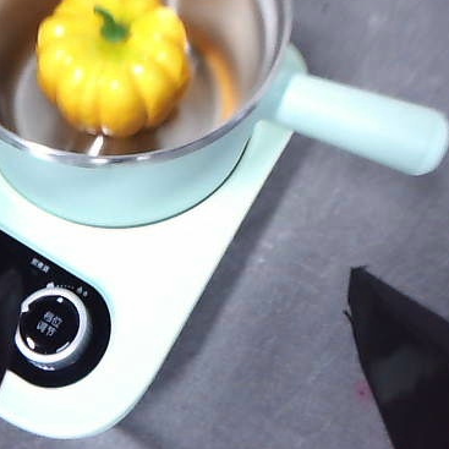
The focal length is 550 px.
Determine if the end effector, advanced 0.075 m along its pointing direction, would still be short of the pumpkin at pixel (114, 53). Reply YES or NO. YES
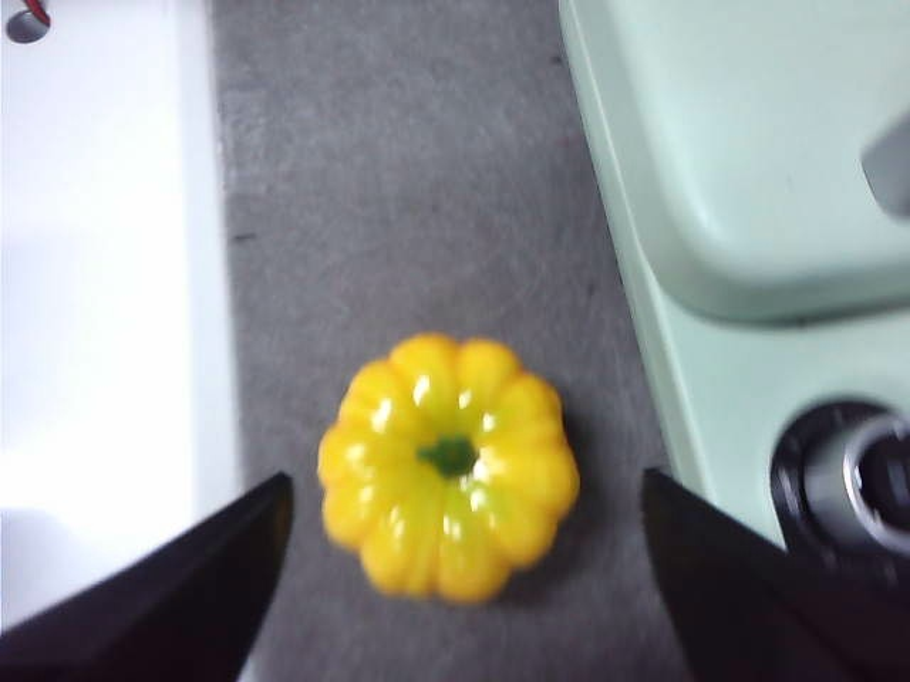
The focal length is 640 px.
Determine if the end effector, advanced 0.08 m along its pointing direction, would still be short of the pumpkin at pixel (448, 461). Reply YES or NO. NO
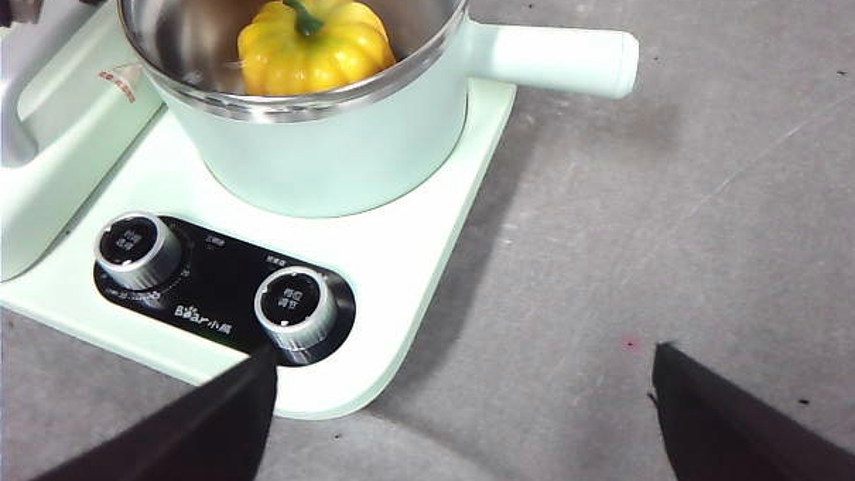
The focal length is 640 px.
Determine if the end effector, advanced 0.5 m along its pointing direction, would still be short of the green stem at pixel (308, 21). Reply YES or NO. NO
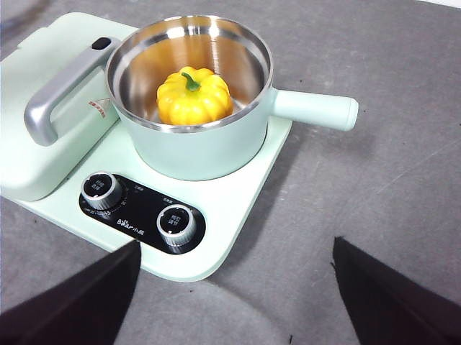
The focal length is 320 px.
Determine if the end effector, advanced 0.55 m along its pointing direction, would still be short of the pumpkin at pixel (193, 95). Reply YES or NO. NO
